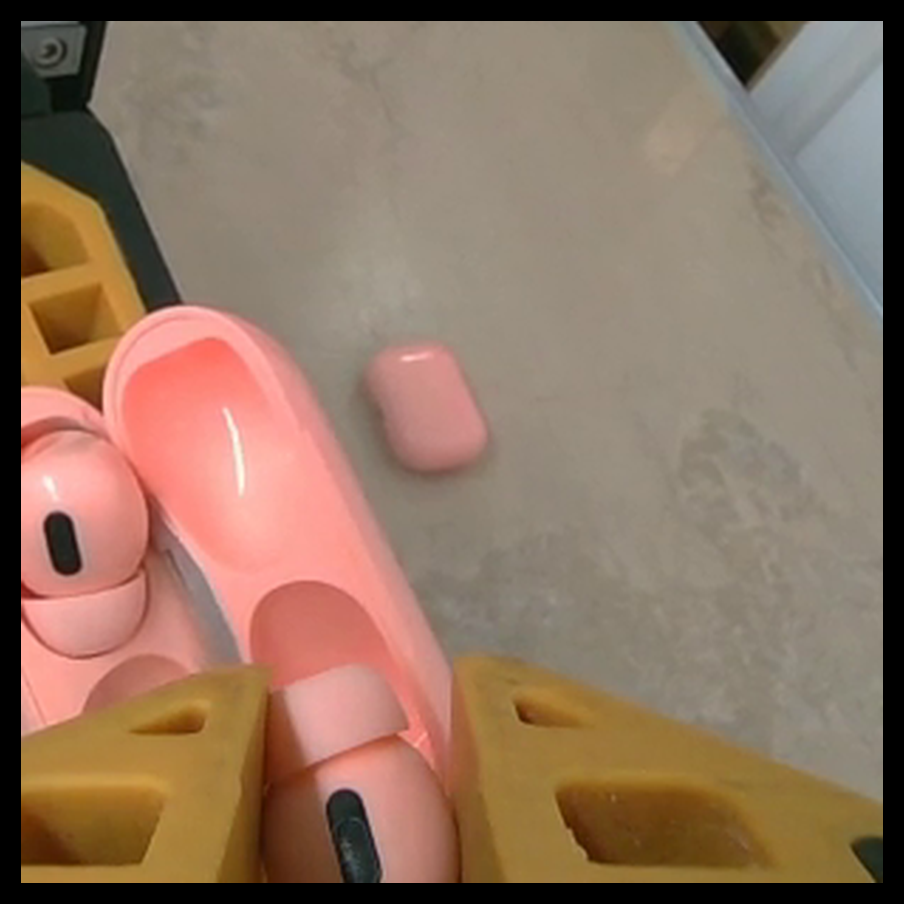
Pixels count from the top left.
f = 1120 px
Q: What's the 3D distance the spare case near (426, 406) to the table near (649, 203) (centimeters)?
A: about 23.8 cm
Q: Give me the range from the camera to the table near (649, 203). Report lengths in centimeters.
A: about 64.6 cm
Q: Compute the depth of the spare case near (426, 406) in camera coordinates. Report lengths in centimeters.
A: about 48.4 cm
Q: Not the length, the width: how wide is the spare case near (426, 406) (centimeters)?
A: about 4.4 cm
